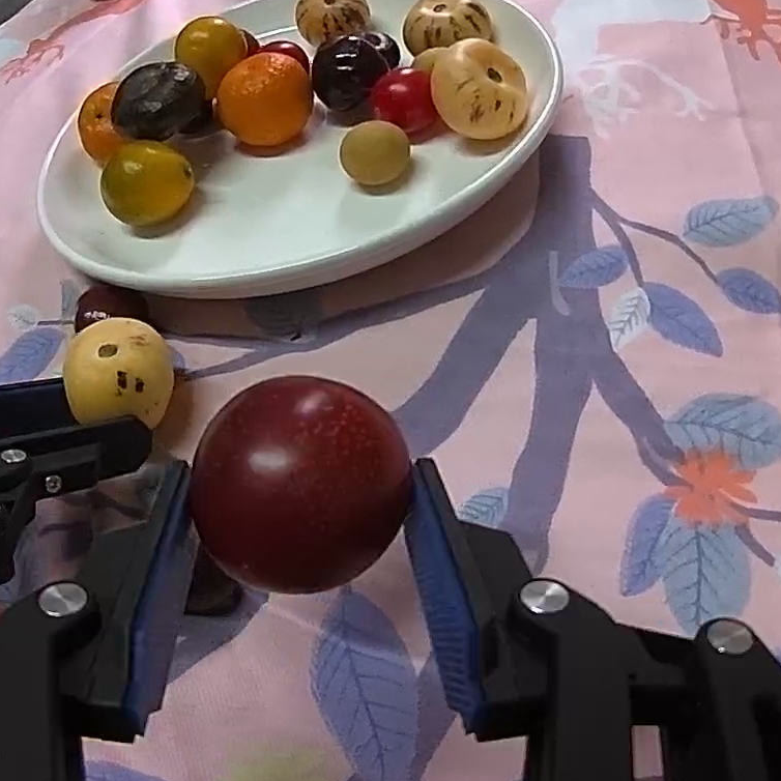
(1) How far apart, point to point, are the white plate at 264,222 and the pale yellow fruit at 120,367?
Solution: 99 mm.
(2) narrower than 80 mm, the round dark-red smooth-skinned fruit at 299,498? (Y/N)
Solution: Y.
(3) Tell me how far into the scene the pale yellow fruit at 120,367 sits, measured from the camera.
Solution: 195 mm.
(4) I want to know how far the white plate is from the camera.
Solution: 266 mm.
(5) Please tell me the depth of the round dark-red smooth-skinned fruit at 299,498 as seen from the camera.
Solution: 98 mm.
